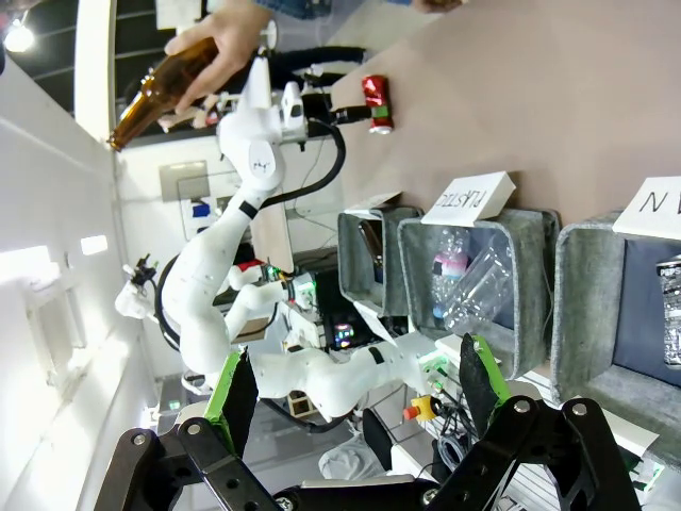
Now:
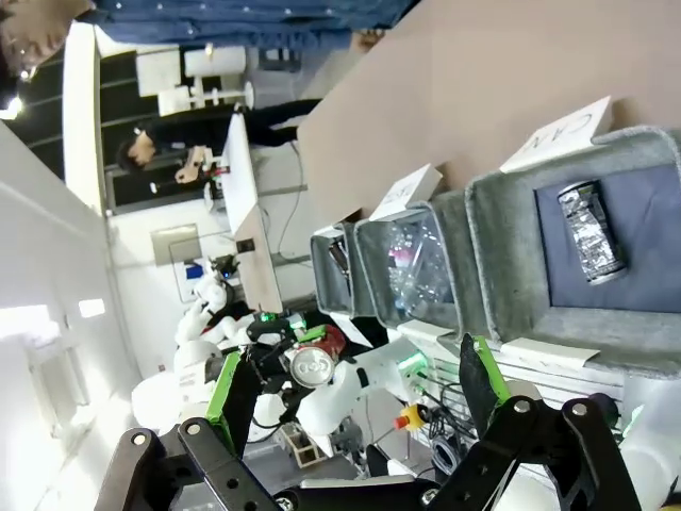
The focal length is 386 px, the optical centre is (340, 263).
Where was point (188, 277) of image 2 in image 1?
[194, 215]
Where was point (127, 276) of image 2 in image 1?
[132, 211]
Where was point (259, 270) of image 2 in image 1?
[271, 223]
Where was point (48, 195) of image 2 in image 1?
[54, 130]
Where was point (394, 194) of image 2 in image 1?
[454, 197]
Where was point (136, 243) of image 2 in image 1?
[144, 177]
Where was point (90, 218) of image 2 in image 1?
[98, 152]
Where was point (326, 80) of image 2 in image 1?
[358, 25]
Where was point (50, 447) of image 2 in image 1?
[45, 395]
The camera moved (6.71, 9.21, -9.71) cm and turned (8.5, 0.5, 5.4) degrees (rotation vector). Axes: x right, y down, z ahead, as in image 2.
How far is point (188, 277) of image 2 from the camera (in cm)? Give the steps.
Match in image 1: (194, 215)
Lens distortion: too large to triangulate
Depth by eye ≈ 556.5 cm
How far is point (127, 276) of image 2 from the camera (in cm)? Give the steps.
Match in image 1: (132, 211)
Lens distortion: too large to triangulate
Depth by eye ≈ 519.0 cm
